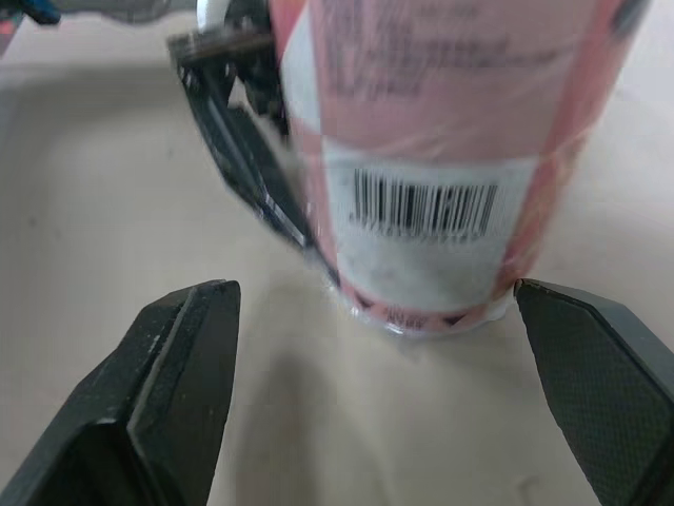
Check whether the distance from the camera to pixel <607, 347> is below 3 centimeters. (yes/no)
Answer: no
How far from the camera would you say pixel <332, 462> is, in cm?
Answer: I'd estimate 9 centimeters.
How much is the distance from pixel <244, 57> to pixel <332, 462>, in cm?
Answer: Best guess: 13 centimeters.
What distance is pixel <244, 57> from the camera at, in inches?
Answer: 6 inches or so.
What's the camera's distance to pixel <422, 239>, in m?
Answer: Looks like 0.07 meters.
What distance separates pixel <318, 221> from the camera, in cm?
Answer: It's roughly 9 centimeters from the lens.
